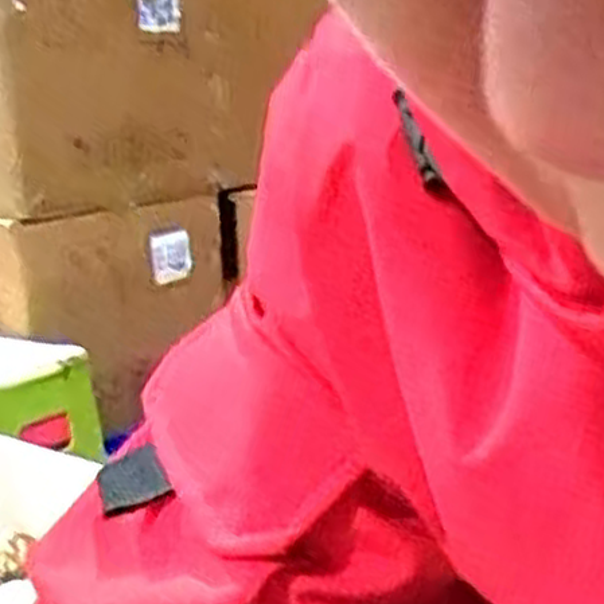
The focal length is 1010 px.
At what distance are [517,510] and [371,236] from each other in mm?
67

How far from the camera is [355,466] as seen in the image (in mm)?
253

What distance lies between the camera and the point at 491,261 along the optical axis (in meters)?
0.221

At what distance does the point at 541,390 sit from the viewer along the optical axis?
0.201m

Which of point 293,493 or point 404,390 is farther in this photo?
point 293,493

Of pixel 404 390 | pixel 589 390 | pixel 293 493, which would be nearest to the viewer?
pixel 589 390

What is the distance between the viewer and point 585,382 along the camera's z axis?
7.76 inches

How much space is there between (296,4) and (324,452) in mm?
1654

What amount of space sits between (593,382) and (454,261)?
42 millimetres

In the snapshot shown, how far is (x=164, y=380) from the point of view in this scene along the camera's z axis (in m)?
0.309

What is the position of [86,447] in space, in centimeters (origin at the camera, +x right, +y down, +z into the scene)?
(-29.6, 19.9, 137.8)

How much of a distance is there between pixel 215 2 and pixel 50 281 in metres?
0.571

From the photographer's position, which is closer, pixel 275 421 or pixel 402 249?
pixel 402 249

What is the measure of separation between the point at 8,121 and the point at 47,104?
0.212ft

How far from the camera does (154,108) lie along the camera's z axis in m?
1.601

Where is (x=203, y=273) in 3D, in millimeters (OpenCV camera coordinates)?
(-164, -47, 1699)

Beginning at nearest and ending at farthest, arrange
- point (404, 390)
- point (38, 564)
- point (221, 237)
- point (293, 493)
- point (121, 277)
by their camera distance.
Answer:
point (404, 390) → point (293, 493) → point (38, 564) → point (121, 277) → point (221, 237)

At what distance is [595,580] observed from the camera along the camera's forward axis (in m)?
0.199

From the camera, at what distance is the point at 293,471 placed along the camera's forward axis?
254 millimetres

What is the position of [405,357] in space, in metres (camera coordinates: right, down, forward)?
(0.022, 0.012, 0.220)

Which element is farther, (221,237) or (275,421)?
(221,237)

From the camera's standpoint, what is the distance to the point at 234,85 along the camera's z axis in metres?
1.739

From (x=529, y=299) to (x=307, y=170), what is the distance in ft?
0.207
